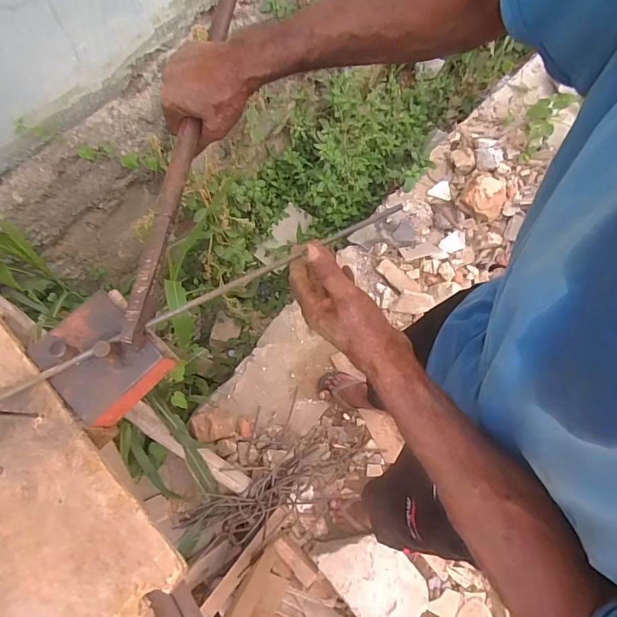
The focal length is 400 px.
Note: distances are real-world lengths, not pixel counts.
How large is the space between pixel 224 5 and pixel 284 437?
1.118 m

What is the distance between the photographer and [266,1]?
141.4 centimetres

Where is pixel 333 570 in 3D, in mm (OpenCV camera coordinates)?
(68, 724, 1112)

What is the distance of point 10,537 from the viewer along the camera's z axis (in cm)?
33.1

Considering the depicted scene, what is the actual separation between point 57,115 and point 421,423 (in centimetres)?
123.6

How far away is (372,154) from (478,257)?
0.770 metres

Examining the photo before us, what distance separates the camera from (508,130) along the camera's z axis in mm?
1693

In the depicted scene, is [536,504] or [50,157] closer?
[536,504]

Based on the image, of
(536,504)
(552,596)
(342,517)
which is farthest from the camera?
(342,517)

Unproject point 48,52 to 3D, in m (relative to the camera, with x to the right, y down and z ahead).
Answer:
(-0.637, -0.627, 0.988)

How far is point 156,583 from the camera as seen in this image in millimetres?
312

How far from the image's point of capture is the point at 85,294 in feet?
4.517

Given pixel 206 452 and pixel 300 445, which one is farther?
pixel 300 445

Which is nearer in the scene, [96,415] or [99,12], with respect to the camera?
[96,415]

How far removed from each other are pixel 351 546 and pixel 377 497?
0.328m

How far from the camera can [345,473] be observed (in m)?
1.278

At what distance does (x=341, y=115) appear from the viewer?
74.40 inches

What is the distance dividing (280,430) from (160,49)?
4.031 feet

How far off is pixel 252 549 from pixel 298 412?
1.354 ft

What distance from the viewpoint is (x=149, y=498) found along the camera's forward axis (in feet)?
4.005

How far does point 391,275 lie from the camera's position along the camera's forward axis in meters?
1.484

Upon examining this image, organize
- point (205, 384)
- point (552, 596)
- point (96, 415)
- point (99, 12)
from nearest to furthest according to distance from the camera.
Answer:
point (552, 596), point (96, 415), point (99, 12), point (205, 384)

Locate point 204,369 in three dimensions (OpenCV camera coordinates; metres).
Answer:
(-0.462, 0.271, 1.792)
